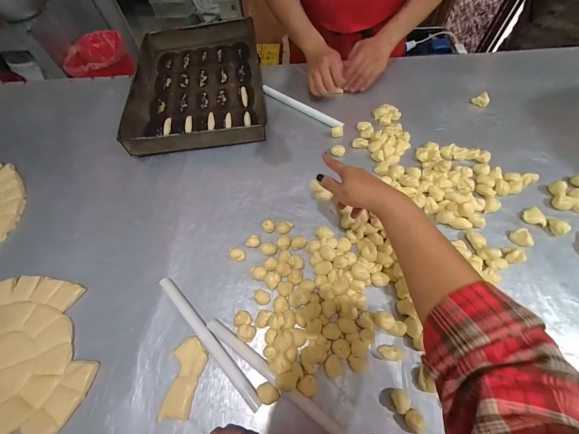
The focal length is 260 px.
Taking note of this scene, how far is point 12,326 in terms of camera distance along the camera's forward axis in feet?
1.571

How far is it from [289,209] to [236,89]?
1.505 feet

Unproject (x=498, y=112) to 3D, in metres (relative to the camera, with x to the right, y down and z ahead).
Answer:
(0.552, -0.277, 0.685)

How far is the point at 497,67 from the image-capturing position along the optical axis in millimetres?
712

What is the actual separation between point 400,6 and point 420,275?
73.2 cm

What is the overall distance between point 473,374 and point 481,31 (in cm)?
257.3

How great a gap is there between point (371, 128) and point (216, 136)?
395mm

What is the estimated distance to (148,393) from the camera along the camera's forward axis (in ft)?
1.396

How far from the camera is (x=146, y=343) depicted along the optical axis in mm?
463

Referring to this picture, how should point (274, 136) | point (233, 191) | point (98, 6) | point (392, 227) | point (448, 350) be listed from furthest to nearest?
point (98, 6)
point (274, 136)
point (233, 191)
point (392, 227)
point (448, 350)

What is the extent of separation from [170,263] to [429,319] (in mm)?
468

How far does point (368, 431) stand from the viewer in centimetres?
39.2

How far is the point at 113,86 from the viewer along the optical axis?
0.796m

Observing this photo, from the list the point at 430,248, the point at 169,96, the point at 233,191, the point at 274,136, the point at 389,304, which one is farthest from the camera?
the point at 169,96

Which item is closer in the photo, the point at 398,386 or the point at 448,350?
the point at 448,350

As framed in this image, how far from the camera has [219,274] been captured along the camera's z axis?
1.710ft

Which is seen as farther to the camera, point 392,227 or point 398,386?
point 398,386

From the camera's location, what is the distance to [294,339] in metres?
0.432

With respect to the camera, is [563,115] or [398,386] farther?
[563,115]

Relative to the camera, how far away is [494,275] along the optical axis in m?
0.473

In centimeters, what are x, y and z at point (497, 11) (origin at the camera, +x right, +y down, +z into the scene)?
(143.9, -142.1, 179.5)

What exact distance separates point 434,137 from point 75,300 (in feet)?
3.010

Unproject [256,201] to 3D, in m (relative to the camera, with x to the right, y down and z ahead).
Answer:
(-0.076, -0.037, 0.598)
